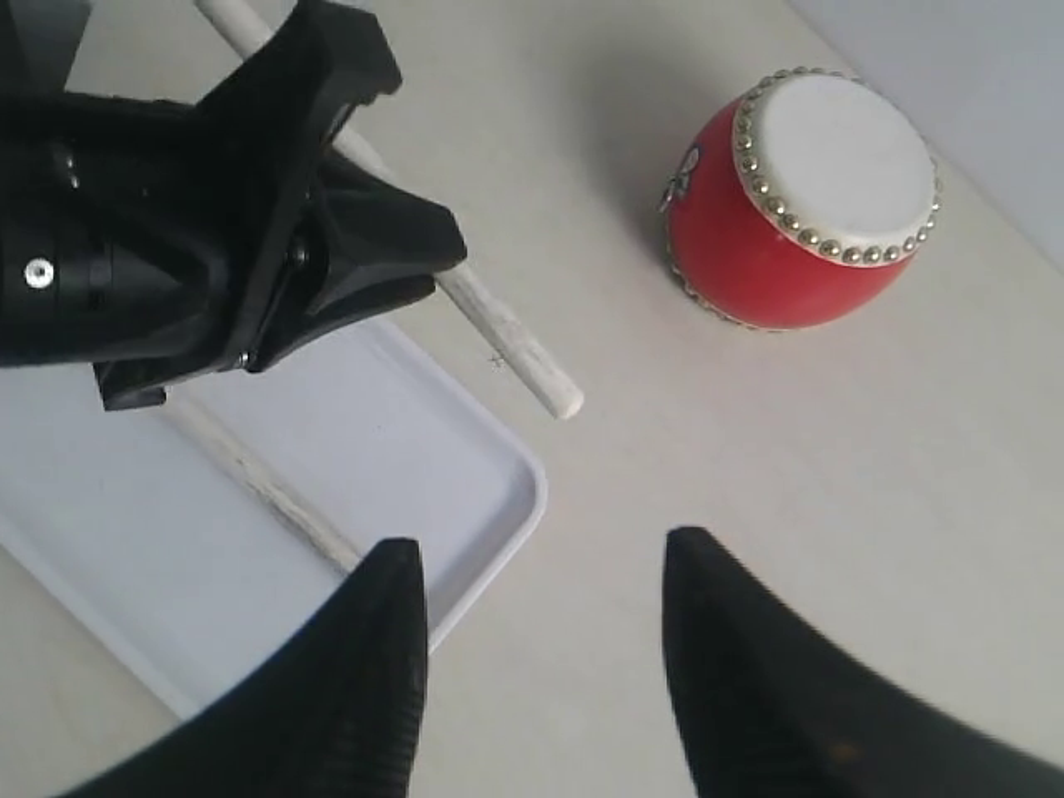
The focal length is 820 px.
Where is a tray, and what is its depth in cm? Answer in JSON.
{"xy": [178, 569], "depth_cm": 37.5}
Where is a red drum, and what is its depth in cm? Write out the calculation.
Location: (800, 203)
Edges: (712, 120), (882, 290)
Size in pixels = sqrt((882 - 712)^2 + (290 - 120)^2) = 240 px
Actual size: about 13.0 cm
Distance = focal length * actual size / size in pixels = 820 * 13.0 / 240 = 44.4 cm
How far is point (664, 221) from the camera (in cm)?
52.0
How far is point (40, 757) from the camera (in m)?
0.338
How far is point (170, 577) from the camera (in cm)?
37.3
